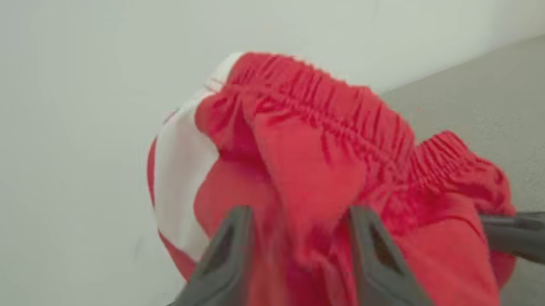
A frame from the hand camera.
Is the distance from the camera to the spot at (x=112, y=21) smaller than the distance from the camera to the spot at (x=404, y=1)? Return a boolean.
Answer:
true
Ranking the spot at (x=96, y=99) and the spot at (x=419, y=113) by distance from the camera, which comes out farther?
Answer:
the spot at (x=419, y=113)
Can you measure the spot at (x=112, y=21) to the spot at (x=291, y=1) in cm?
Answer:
about 26.1 cm
